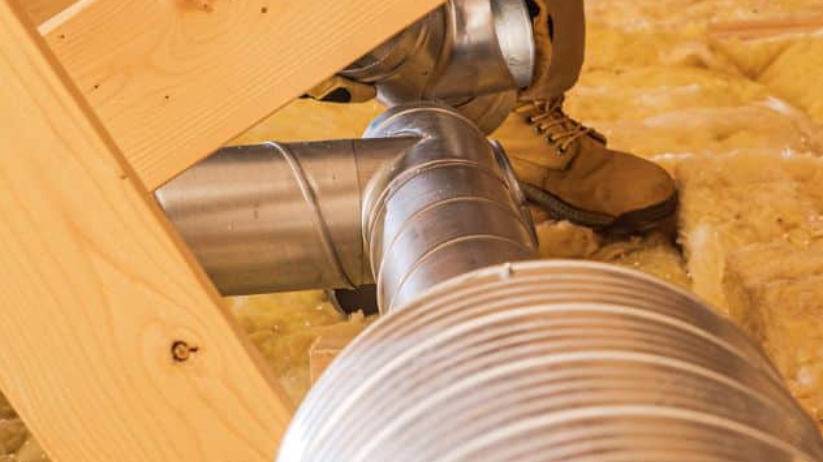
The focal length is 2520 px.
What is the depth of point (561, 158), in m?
3.491
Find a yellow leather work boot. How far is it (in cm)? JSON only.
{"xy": [584, 173], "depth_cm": 351.3}
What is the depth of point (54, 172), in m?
2.097
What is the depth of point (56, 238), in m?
2.109
